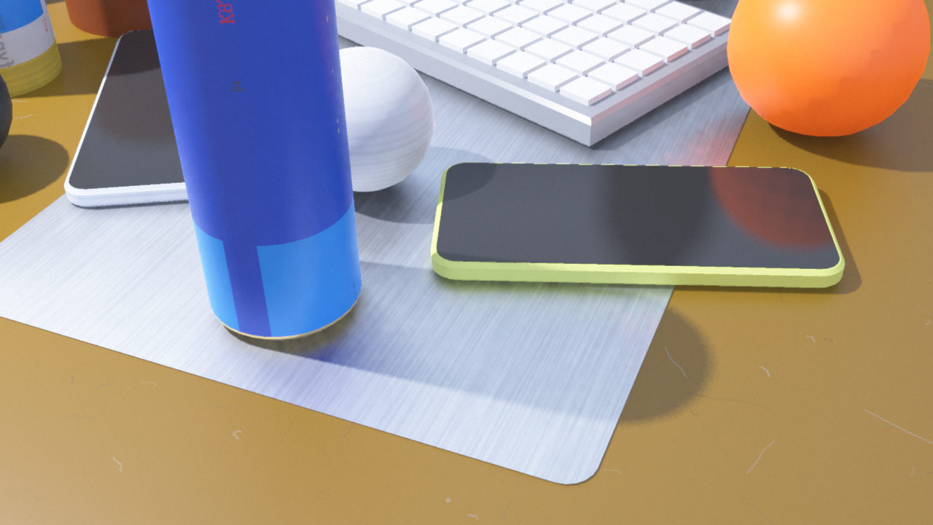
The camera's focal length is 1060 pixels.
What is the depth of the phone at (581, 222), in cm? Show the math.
True size ≈ 14.7 cm
Edges: (435, 219), (831, 228)
Size in pixels = sqrt((831 - 435)^2 + (228 - 219)^2) = 396 px
Depth = focal length * true size / size in pixels = 1060 * 14.7 / 396 = 39.3 cm
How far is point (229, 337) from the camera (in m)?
0.359
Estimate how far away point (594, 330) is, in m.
0.359
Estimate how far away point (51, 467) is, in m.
0.314
